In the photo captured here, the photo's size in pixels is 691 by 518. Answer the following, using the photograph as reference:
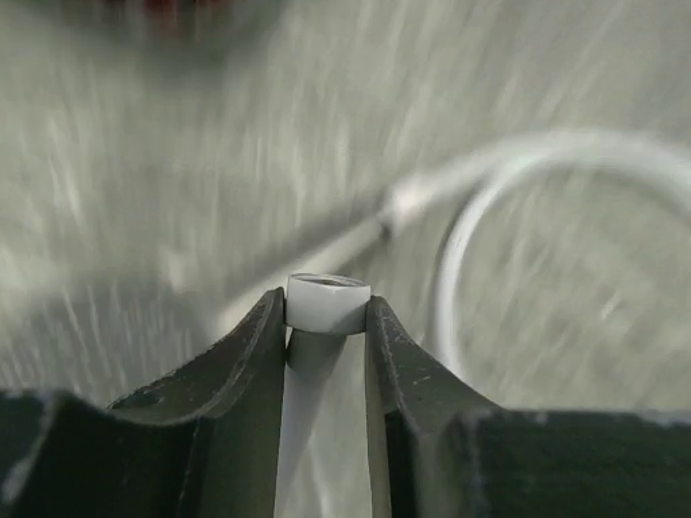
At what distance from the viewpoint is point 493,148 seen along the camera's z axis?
415 mm

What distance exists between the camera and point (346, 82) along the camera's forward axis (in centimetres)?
42.2

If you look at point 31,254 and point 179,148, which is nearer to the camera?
point 31,254

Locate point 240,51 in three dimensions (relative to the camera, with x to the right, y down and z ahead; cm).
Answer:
(-8.4, -16.7, 41.9)

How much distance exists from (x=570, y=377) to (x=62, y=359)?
1.084 feet

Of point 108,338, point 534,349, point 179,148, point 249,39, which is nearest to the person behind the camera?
point 108,338

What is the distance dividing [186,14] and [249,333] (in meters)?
0.34

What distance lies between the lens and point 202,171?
0.38 m

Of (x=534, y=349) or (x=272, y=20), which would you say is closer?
(x=534, y=349)

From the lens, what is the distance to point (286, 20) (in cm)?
43.8

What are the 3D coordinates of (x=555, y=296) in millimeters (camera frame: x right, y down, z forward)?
(151, 27, 377)

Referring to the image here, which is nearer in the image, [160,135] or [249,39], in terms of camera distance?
[160,135]

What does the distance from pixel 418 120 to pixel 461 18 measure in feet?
0.40

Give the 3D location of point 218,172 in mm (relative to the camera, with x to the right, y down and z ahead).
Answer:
(-92, -63, 383)

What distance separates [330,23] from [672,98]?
0.31 meters

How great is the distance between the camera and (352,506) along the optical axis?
0.32 metres

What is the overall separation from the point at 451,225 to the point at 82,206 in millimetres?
261

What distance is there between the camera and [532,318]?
36.9 cm

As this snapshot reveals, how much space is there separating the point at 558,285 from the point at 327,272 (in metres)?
0.17

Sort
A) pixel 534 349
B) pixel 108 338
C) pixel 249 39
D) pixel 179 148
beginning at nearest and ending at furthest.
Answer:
pixel 108 338 → pixel 534 349 → pixel 179 148 → pixel 249 39

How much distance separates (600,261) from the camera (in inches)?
15.36

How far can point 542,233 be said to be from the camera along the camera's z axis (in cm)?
39.3

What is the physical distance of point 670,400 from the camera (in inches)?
14.13
